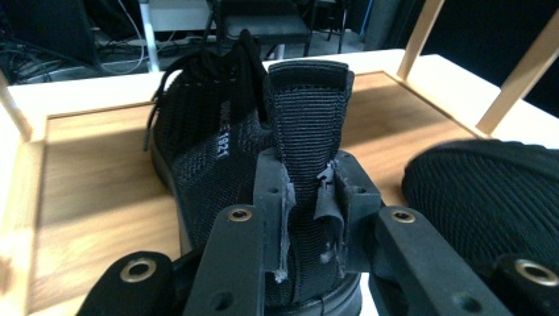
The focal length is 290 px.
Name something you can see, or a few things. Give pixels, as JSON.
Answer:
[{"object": "black shoe", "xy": [223, 150]}]

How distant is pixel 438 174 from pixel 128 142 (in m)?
0.253

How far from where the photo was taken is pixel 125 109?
0.292 metres

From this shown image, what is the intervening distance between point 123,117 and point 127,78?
0.316 feet

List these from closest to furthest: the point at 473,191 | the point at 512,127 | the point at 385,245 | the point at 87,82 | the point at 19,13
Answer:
the point at 385,245, the point at 473,191, the point at 87,82, the point at 512,127, the point at 19,13

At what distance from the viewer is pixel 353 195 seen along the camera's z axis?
0.077 meters

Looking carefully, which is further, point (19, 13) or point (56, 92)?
point (19, 13)

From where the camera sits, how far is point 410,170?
0.213 m

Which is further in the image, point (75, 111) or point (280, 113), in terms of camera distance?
point (75, 111)

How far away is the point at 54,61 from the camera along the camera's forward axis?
140.2cm

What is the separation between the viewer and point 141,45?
1745 millimetres

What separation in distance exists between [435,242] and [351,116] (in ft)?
0.941

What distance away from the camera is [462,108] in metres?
0.392

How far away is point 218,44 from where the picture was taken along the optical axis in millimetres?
1217

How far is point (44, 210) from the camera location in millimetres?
198

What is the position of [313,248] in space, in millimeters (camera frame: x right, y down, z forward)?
(11, 30, 94)

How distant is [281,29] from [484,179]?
1204mm

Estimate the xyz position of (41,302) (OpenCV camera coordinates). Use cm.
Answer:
(-13.2, 8.0, 15.7)
